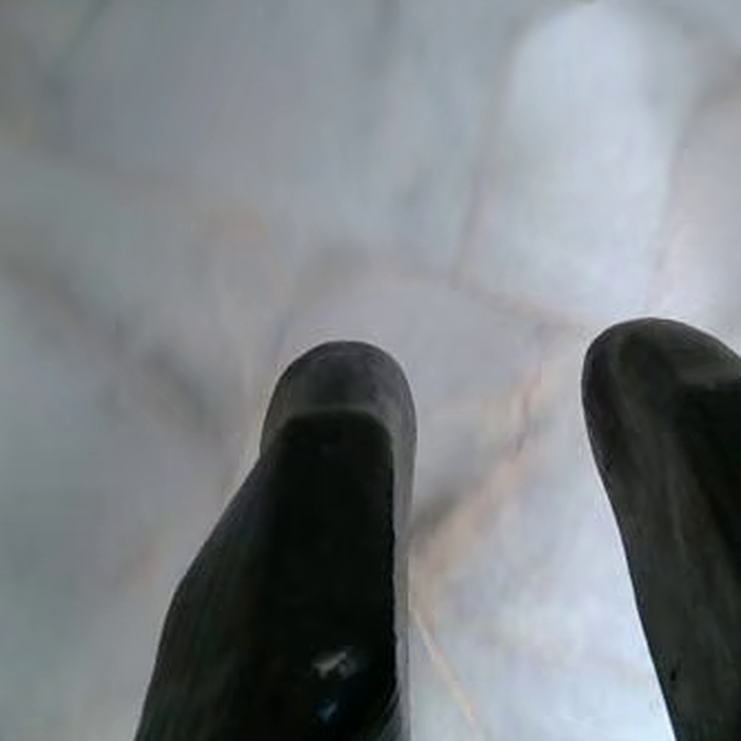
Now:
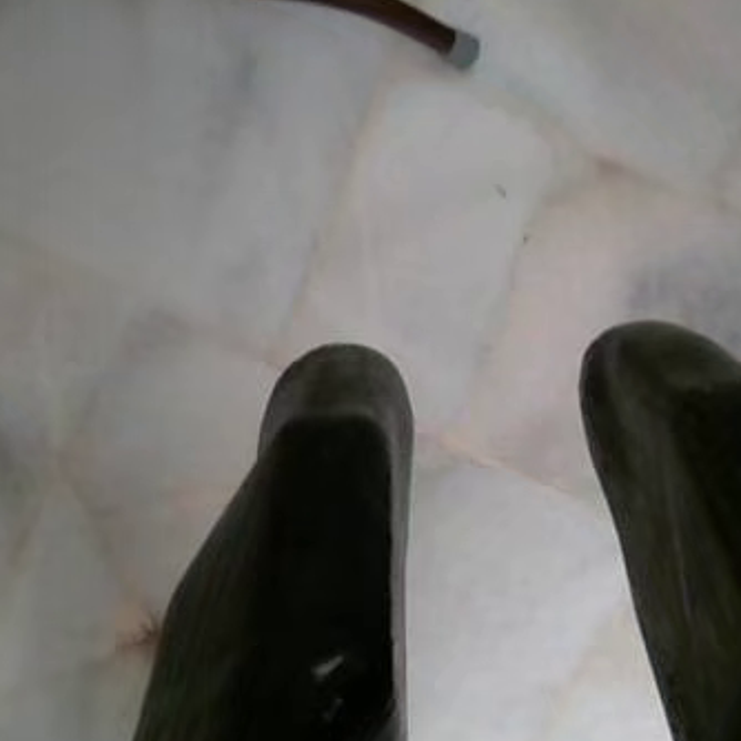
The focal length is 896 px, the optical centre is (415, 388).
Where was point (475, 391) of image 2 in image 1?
[655, 292]
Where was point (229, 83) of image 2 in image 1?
[373, 15]
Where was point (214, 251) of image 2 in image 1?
[380, 181]
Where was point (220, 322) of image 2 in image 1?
[396, 249]
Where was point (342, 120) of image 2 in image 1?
[490, 43]
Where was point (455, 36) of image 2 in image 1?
out of view
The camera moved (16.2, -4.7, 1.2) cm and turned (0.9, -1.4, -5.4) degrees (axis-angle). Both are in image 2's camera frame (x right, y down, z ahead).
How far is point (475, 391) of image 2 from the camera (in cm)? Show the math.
In image 1: (655, 292)
Lens distortion: small
With the camera's turn undone = (655, 292) rotated by (-0.9, 1.4, 5.4) degrees = (686, 330)
Disparity in x = 686 - 475 = 211 px
Pixels from centre = 686 - 415 = 271 px
Depth = (focal length * move right - pixels from centre * move ahead) / disparity = (896 * 16.2 - 271 * 1.2) / 211 = (14515.2 - 325.2) / 211 = 14190 / 211 = 67.3 cm
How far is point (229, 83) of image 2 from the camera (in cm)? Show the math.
In image 1: (373, 15)
Lens distortion: small
With the camera's turn undone = (373, 15) rotated by (-0.9, 1.4, 5.4) degrees = (429, 30)
Disparity in x = 429 - 229 = 200 px
Pixels from centre = 429 - 415 = 14 px
Depth = (focal length * move right - pixels from centre * move ahead) / disparity = (896 * 16.2 - 14 * 1.2) / 200 = (14515.2 - 16.8) / 200 = 14498.4 / 200 = 72.5 cm
